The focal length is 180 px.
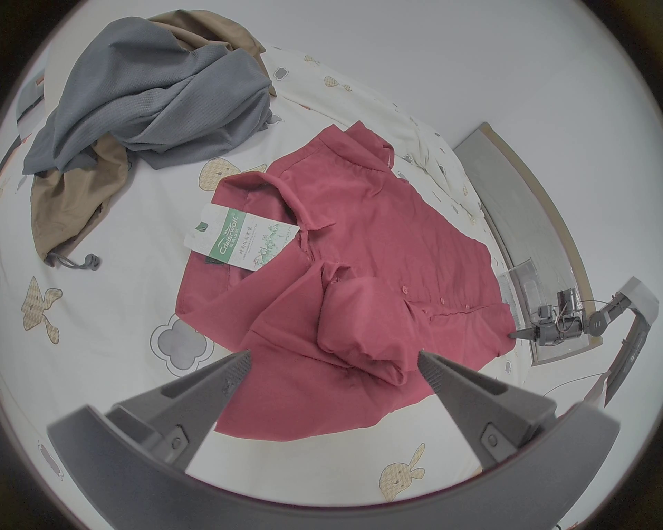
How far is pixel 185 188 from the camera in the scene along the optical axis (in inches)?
5.74

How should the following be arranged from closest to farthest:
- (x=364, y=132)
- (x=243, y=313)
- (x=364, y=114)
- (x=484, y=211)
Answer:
(x=243, y=313)
(x=364, y=132)
(x=364, y=114)
(x=484, y=211)

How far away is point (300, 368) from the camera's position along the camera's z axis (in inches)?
4.33

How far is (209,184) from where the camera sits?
0.527ft

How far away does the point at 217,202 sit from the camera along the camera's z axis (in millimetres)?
148

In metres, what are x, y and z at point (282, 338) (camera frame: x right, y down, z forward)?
(-0.032, 0.048, 0.110)

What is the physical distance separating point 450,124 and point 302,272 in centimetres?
142.8

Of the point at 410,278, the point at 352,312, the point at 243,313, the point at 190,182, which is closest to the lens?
the point at 243,313

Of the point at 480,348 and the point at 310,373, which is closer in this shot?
the point at 310,373

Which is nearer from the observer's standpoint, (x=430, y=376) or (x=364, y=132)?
(x=430, y=376)

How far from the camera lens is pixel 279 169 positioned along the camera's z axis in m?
0.204

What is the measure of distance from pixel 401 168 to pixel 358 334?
491 millimetres

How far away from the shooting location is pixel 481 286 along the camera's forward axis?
0.372 metres

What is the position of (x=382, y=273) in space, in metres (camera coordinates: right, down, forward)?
(0.064, 0.010, 0.219)

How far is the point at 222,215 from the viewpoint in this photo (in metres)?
0.141

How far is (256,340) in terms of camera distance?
0.337 feet

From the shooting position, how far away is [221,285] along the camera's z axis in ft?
0.410

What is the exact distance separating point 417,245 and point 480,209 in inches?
24.15

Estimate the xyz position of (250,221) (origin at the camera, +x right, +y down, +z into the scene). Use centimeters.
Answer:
(-7.1, -3.9, 14.7)

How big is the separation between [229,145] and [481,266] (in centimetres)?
62.7

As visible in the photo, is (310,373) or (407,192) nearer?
(310,373)

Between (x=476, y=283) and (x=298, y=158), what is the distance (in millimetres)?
458

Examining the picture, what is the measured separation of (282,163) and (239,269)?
0.157 m
